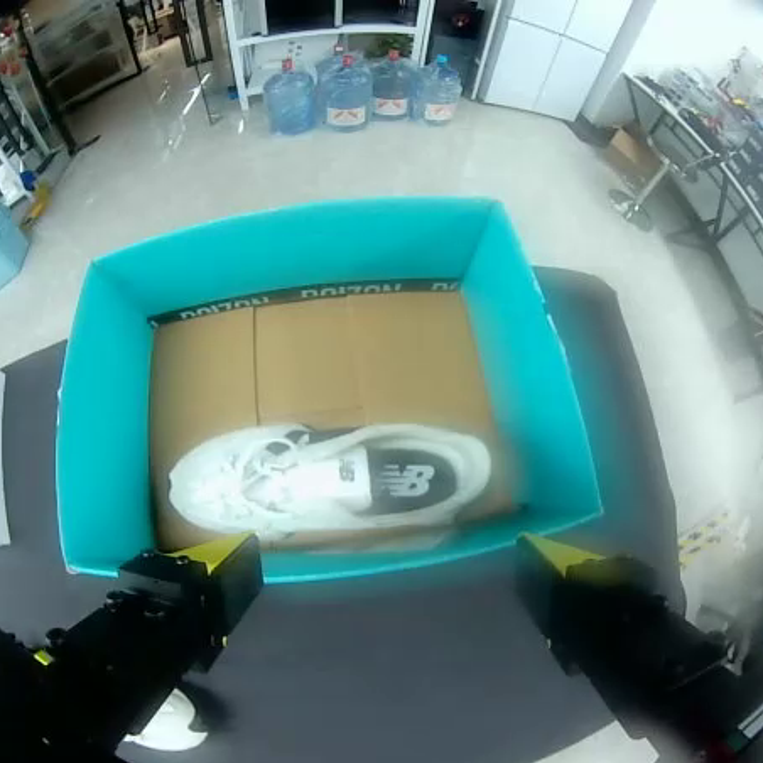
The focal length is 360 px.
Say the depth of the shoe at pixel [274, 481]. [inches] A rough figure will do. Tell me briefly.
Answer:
The depth of the shoe at pixel [274, 481] is 10in.
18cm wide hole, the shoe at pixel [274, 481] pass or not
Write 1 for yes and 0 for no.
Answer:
1
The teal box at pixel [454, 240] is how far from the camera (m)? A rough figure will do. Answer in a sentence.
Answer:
Measured from the camera, the teal box at pixel [454, 240] is 0.34m away.
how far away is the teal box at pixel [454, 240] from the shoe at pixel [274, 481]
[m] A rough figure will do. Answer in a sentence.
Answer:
The shoe at pixel [274, 481] and the teal box at pixel [454, 240] sit about 0.29m from each other.
